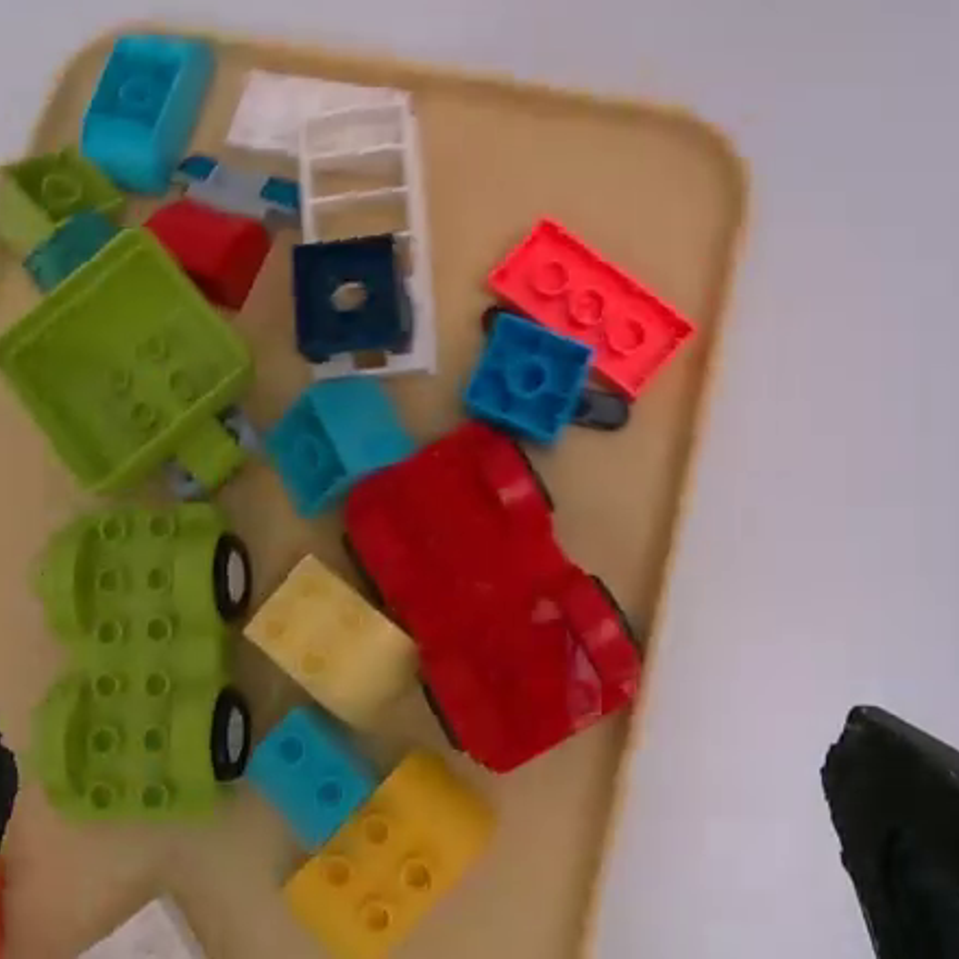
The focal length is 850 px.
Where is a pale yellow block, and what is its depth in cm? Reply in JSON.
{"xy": [332, 641], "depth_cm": 25.4}
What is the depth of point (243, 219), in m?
0.29
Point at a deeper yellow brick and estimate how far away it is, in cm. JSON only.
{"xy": [391, 862], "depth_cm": 24.1}
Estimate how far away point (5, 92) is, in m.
0.34
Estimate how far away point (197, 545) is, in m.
0.26
